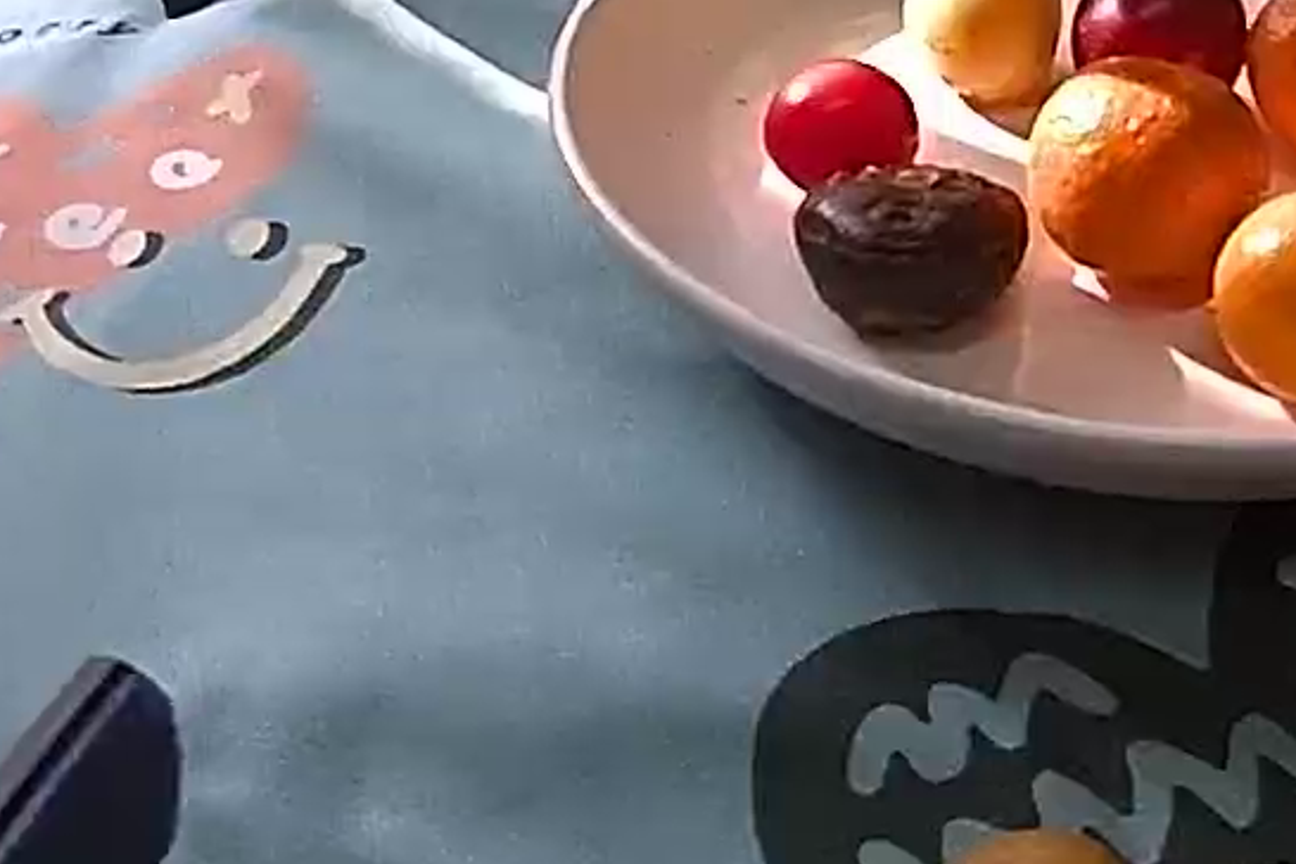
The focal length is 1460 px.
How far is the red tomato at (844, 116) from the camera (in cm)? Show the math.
Actual span ≈ 3.0 cm
Edge pixels: (762, 138), (909, 100)
Span in the image = √((909 - 762)² + (138 - 100)²) = 152 px
Distance from the camera = focal length × actual span / span in the image = 1460 × 3.0 / 152 = 28.8 cm
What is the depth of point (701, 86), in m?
0.334
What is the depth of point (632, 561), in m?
0.236
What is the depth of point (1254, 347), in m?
0.231
